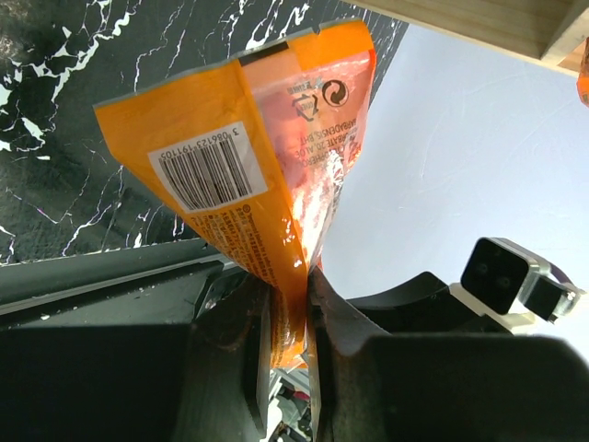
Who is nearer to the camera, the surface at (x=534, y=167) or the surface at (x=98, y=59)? The surface at (x=98, y=59)
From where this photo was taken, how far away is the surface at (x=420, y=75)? ~68.6 cm
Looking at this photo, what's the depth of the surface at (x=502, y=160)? ~65.5 cm
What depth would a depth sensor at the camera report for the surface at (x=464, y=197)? ~68.2 cm
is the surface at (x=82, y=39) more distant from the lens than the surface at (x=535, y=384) Yes
